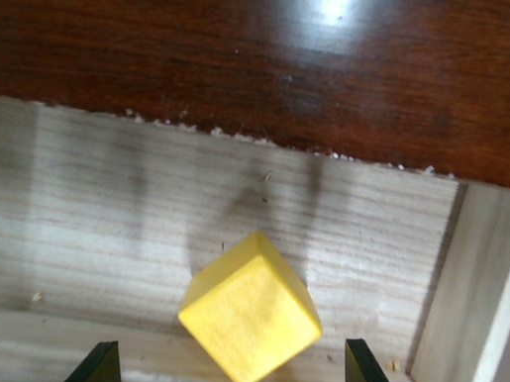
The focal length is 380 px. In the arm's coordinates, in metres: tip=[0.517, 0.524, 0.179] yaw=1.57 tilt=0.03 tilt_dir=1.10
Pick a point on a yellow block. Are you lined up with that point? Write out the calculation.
Yellow block: at (251, 308)
Where the gripper would land: (233, 338)
Error right in the picture: about 0.009 m
Error up in the picture: about 0.015 m
Picture right, in the arm's axes = (cos(yaw), sin(yaw)) = (cos(1.57), sin(1.57)) = (0.001, 1.000)
Picture up, in the arm's axes = (-sin(yaw), cos(yaw)) = (-1.000, 0.001)
Move = error right * picture right + error up * picture up = 0.009 * (0.001, 1.000) + 0.015 * (-1.000, 0.001) = (-0.015, 0.009) m
Goal = tip + move = (0.517, 0.524) + (-0.015, 0.009) = (0.502, 0.533) m
Length of the move = sqrt((-0.015)^2 + 0.009^2) = 0.017 m
Lined up (within 0.02 m)? 0.017 < 0.02, so yes
